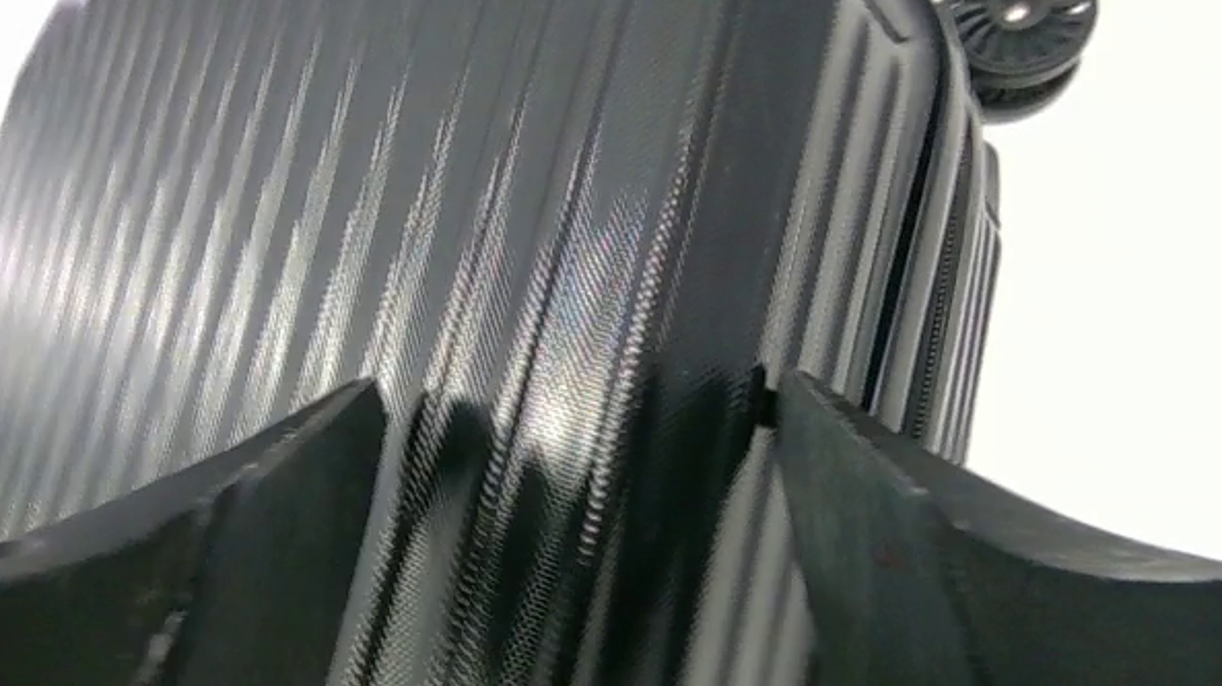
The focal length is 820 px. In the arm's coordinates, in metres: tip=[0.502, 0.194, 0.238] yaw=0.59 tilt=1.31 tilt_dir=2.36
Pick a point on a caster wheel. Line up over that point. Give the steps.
Caster wheel: pixel (1019, 9)
Going straight down, the gripper lands at: (577, 389)
Error right in the image ≈ 0.071 m
Error up in the image ≈ 0.164 m
Image right, in the arm's axes = (cos(yaw), sin(yaw)) = (cos(0.59), sin(0.59)) = (0.831, 0.556)
Image up, in the arm's axes = (-sin(yaw), cos(yaw)) = (-0.556, 0.831)
Move = error right × image right + error up × image up = 0.071 × (0.831, 0.556) + 0.164 × (-0.556, 0.831) = (-0.032, 0.176) m
Goal = tip + move = (0.502, 0.194) + (-0.032, 0.176) = (0.470, 0.370) m
Distance to move = √((-0.032)² + 0.176²) = 0.179 m
Lined up before moving (within 0.02 m)? 0.179 ≥ 0.02, so no
